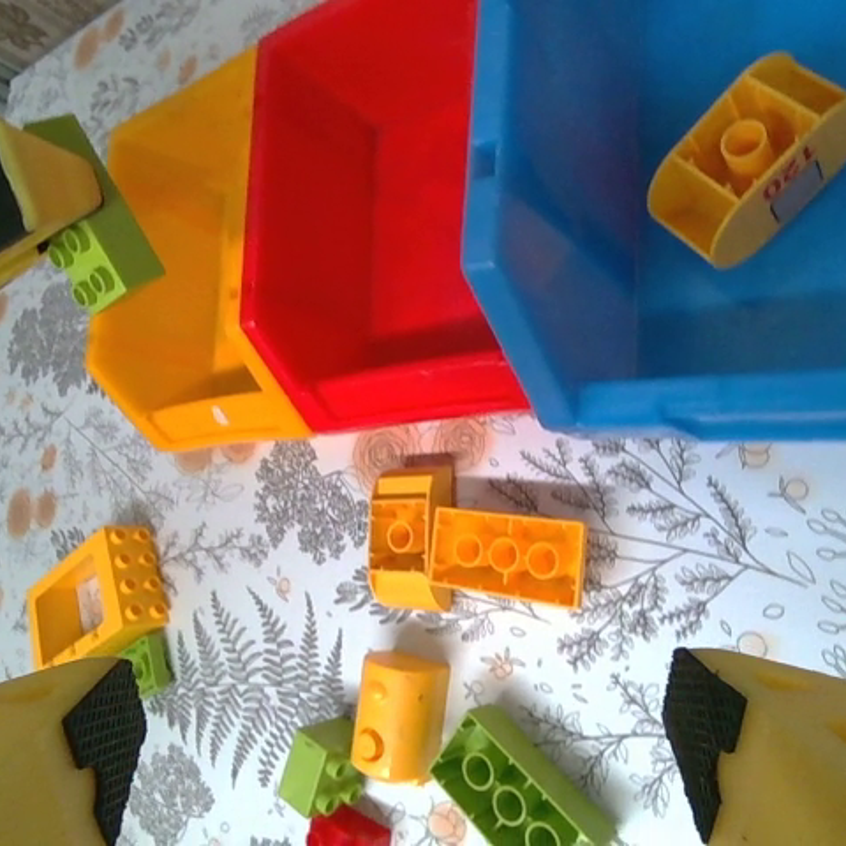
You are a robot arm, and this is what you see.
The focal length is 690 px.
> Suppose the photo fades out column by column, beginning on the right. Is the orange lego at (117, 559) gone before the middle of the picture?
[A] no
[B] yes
A
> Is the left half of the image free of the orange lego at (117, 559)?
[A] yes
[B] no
B
